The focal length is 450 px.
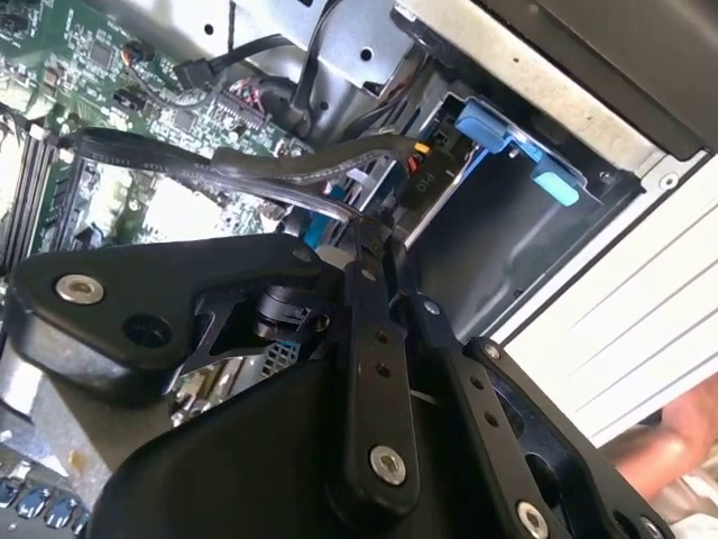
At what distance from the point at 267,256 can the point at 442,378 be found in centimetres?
4.7

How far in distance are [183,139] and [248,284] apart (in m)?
0.234

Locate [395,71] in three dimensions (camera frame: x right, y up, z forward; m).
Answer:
(0.016, 0.084, 0.188)

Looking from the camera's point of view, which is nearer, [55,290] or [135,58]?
[55,290]

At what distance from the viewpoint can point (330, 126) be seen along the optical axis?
0.956 ft

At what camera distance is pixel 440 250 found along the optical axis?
25.5cm

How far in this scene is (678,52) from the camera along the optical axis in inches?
4.54

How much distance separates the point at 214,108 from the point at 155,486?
0.267 m

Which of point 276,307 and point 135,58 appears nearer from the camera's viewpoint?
point 276,307

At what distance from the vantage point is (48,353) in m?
0.064

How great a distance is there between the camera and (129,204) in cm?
31.8

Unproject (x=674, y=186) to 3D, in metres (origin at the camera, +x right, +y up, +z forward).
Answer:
(0.097, 0.025, 0.135)

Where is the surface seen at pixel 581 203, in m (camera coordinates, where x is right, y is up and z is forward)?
(0.085, 0.024, 0.166)

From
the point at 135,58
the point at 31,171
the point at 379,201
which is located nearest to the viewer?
the point at 379,201

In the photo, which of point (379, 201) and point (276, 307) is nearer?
point (276, 307)

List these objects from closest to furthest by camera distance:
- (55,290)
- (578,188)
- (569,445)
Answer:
(55,290), (569,445), (578,188)

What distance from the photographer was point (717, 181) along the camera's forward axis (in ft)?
0.967

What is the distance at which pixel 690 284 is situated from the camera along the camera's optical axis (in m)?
0.337

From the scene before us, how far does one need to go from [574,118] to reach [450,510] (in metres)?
0.110

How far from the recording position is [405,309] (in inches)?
4.63

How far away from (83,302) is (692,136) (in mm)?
156

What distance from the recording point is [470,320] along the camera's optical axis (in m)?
0.196

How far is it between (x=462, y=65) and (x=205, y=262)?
108 millimetres
